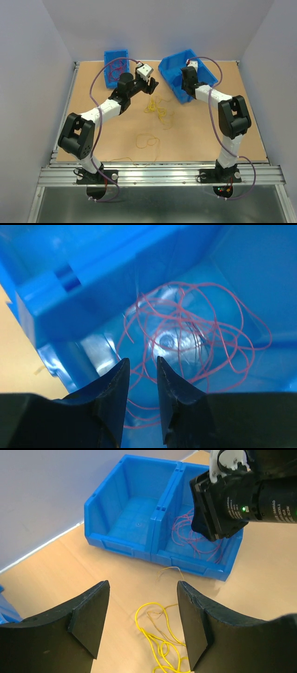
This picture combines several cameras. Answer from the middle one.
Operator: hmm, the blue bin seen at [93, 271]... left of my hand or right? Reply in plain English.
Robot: The blue bin seen at [93, 271] is positioned to the gripper's left.
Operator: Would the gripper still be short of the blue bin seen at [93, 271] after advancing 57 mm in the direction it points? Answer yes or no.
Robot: No
